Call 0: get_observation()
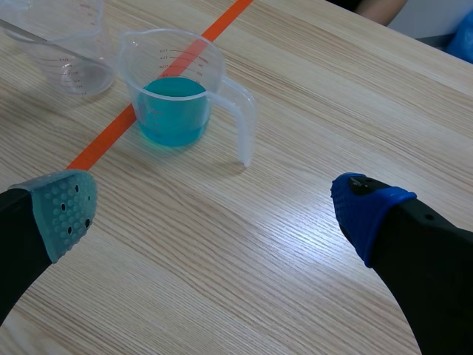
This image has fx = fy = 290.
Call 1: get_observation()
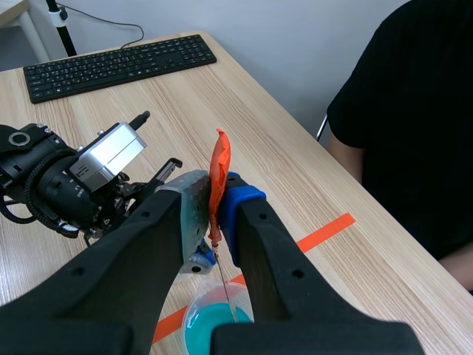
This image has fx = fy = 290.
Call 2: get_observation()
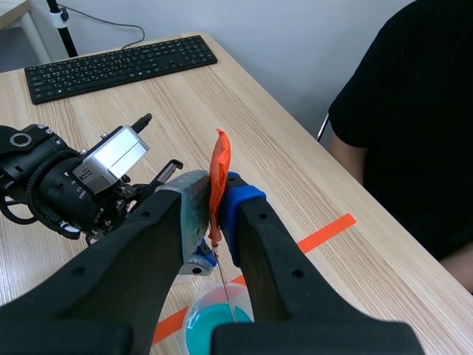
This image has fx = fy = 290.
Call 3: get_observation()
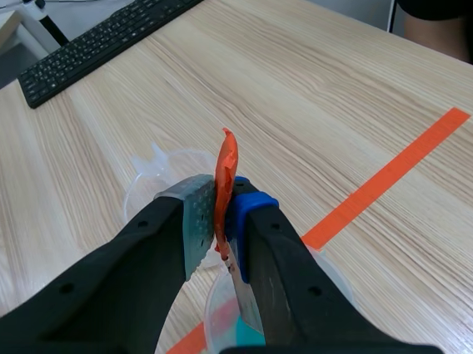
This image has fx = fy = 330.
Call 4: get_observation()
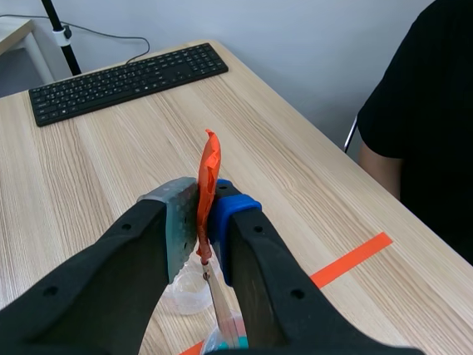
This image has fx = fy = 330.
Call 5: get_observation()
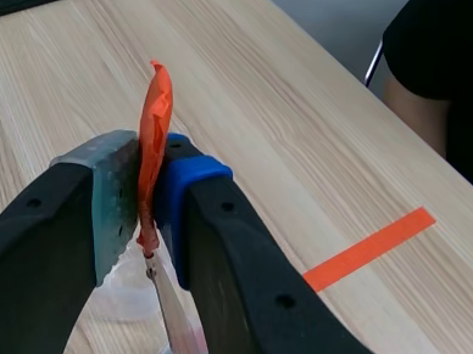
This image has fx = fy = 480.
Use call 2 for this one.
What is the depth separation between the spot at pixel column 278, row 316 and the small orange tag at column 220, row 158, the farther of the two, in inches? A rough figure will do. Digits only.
2
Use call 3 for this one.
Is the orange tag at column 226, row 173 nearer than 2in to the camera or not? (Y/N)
N
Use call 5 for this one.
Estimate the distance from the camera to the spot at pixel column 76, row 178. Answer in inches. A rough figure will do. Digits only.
4
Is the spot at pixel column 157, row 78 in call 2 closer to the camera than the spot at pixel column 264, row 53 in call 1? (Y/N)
Y
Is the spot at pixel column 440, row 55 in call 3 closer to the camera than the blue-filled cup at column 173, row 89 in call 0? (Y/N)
N
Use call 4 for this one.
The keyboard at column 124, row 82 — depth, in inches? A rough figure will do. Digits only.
28
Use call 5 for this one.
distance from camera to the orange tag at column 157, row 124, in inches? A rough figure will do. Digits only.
4
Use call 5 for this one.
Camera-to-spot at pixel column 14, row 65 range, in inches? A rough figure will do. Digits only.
22
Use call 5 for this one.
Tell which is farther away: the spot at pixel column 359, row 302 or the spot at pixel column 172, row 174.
spot at pixel column 359, row 302
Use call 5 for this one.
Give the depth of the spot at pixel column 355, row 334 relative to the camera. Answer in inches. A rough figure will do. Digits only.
17
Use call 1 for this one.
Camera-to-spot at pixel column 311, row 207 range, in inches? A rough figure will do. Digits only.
19
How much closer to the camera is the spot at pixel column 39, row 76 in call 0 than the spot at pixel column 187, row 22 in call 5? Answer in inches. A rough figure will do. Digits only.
12
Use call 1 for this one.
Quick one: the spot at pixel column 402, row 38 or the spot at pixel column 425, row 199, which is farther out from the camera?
spot at pixel column 425, row 199
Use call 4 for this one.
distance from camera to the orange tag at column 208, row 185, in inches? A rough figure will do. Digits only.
4
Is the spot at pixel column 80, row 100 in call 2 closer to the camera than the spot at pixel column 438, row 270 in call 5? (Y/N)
N
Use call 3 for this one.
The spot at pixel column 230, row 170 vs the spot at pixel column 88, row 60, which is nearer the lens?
spot at pixel column 230, row 170
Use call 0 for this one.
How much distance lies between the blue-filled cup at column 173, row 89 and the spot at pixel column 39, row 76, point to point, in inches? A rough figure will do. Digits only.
7
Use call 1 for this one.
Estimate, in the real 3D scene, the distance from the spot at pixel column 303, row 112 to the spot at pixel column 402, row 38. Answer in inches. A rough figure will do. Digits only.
21
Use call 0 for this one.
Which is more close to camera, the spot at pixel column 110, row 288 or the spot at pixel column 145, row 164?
spot at pixel column 110, row 288
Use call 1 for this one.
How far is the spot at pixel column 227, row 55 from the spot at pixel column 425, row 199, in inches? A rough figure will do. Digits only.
22
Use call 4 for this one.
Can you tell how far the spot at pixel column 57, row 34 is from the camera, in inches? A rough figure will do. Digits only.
28
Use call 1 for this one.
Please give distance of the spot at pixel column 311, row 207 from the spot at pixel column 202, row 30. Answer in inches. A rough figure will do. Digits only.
24
